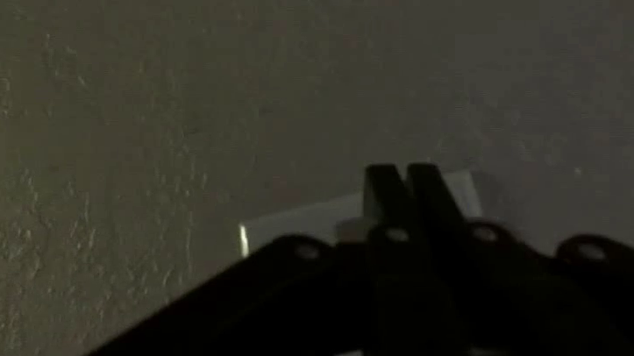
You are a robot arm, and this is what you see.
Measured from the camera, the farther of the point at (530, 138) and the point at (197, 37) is the point at (197, 37).
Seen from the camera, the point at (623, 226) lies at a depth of 7.6 inches.
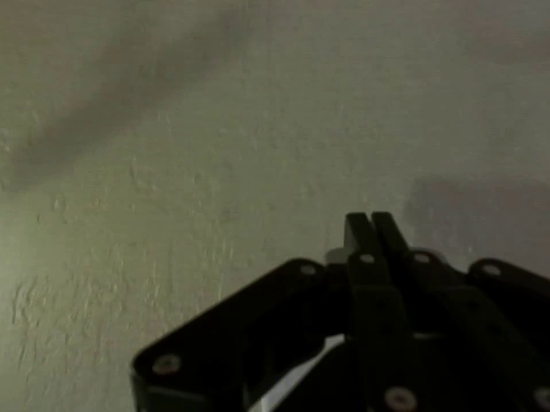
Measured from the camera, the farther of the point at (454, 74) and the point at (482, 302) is the point at (454, 74).
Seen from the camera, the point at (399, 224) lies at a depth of 8.5 inches.
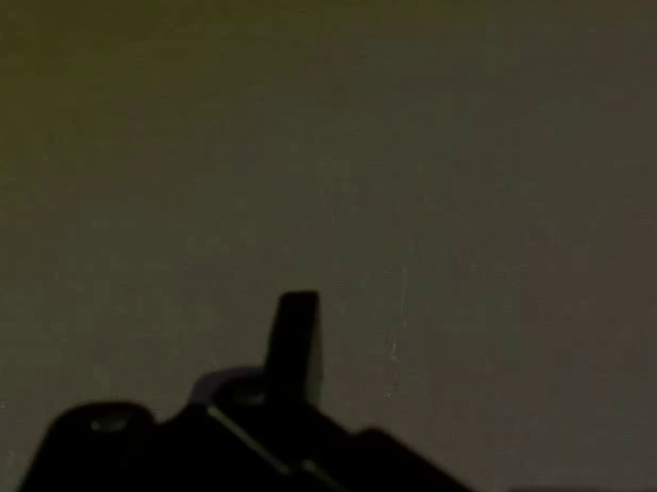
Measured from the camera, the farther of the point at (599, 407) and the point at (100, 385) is the point at (100, 385).
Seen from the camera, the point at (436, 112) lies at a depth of 21.1 inches.
